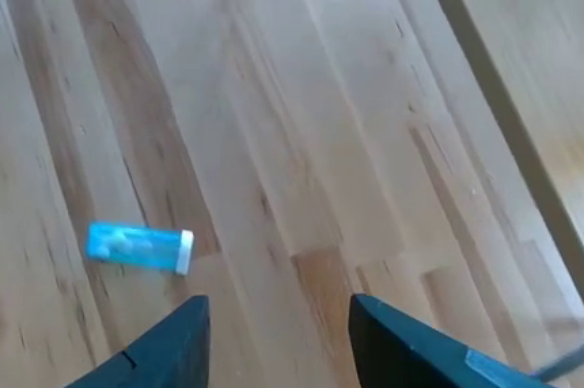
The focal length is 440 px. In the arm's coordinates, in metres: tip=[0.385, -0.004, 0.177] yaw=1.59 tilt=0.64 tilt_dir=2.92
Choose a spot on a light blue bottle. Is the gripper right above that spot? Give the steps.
Light blue bottle: at (139, 246)
Where the gripper would land: (212, 337)
Offset right in the picture ≈ -0.048 m
Offset up in the picture ≈ 0.055 m
Picture right, in the arm's axes = (cos(yaw), sin(yaw)) = (cos(1.59), sin(1.59)) = (-0.019, 1.000)
Picture up, in the arm's axes = (-sin(yaw), cos(yaw)) = (-1.000, -0.019)
Move = offset right × picture right + offset up × picture up = -0.048 × (-0.019, 1.000) + 0.055 × (-1.000, -0.019) = (-0.054, -0.049) m
Target = tip + move = (0.385, -0.004) + (-0.054, -0.049) = (0.331, -0.053) m
Length of the move = √((-0.054)² + (-0.049)²) = 0.073 m
Lined up (within 0.02 m)? 0.073 ≥ 0.02, so no
